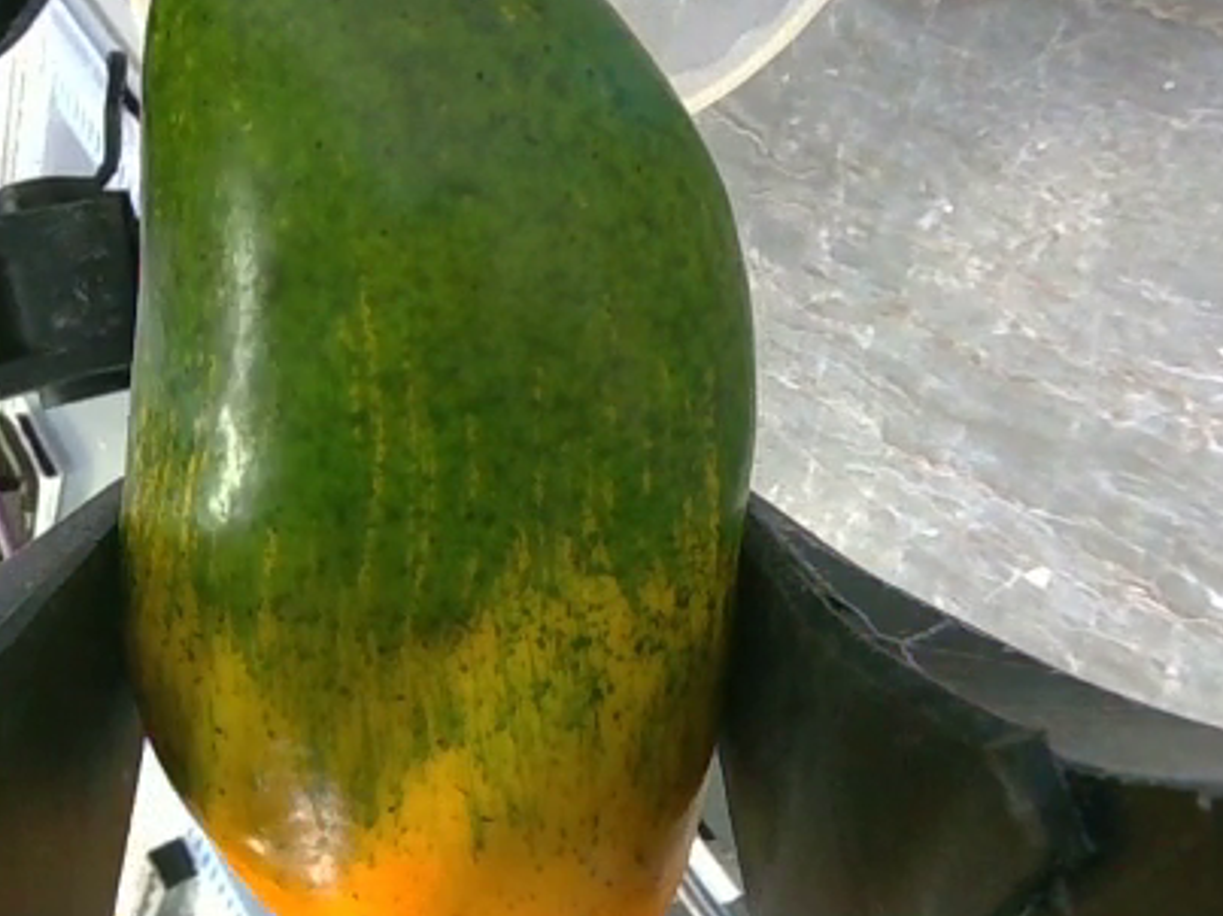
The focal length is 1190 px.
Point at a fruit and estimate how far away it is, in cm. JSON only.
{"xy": [441, 417], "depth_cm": 10.0}
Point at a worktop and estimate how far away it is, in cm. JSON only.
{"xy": [1115, 295], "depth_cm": 26.6}
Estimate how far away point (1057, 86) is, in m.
0.266
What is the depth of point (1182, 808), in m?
0.050
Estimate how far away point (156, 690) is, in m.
0.113
